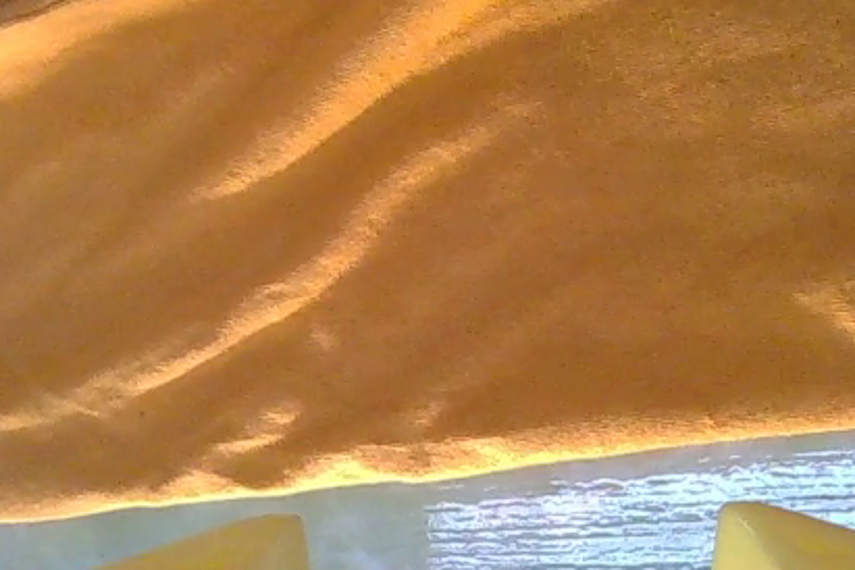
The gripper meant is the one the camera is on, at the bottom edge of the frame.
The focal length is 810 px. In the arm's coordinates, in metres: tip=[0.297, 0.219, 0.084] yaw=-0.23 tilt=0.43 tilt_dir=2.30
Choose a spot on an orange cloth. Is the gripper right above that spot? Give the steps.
Orange cloth: at (695, 84)
Spot straight below the gripper: (632, 359)
Offset right in the image: about 0.011 m
Offset up in the image: about 0.051 m
Image right, in the arm's axes = (cos(yaw), sin(yaw)) = (cos(-0.23), sin(-0.23)) = (0.974, -0.228)
Image up, in the arm's axes = (-sin(yaw), cos(yaw)) = (0.228, 0.974)
Move = offset right * image right + offset up * image up = 0.011 * (0.974, -0.228) + 0.051 * (0.228, 0.974) = (0.022, 0.047) m
Goal = tip + move = (0.297, 0.219) + (0.022, 0.047) = (0.319, 0.266) m
Distance to move = sqrt(0.022^2 + 0.047^2) = 0.052 m
Lined up (within 0.02 m)? 0.052 >= 0.02, so no
